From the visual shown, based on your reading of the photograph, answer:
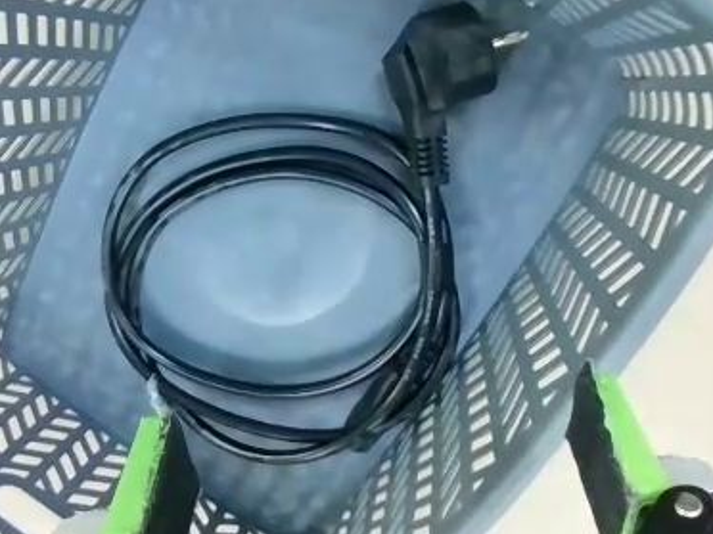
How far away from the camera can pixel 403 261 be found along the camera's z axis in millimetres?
299

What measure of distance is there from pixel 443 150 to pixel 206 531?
8.55 inches

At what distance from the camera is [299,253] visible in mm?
305

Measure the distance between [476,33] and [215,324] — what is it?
0.176 meters

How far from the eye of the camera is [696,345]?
0.292 m

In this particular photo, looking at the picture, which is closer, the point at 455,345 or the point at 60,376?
the point at 455,345

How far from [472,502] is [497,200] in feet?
0.443

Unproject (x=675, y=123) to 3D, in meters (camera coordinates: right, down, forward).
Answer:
(0.103, -0.045, 0.204)

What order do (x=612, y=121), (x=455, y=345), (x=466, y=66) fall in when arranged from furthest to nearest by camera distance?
1. (x=455, y=345)
2. (x=612, y=121)
3. (x=466, y=66)

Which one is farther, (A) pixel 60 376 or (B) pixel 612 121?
(A) pixel 60 376

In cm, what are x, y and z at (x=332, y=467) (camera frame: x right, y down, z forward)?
(-1.0, 9.8, 33.1)

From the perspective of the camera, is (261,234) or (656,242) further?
(261,234)

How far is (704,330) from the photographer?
290mm

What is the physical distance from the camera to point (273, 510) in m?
0.342

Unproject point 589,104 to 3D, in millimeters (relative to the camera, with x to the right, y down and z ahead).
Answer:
(96, -65, 269)

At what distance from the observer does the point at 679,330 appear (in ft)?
0.958

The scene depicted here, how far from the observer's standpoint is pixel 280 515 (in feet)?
1.124

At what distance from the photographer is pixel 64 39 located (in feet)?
0.803

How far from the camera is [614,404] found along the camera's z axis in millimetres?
126

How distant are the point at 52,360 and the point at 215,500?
11.4 cm

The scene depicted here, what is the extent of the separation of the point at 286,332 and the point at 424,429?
77mm

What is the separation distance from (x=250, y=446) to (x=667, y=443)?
20.2cm

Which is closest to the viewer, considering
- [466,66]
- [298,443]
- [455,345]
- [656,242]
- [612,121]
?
[656,242]
